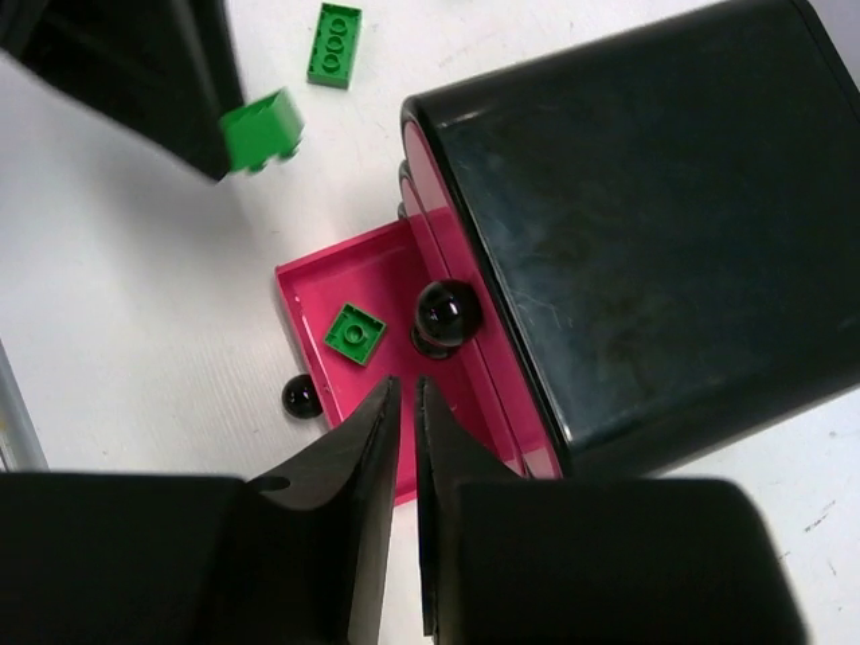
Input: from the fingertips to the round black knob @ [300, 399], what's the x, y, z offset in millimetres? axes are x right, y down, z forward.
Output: (-78, 28, 193)
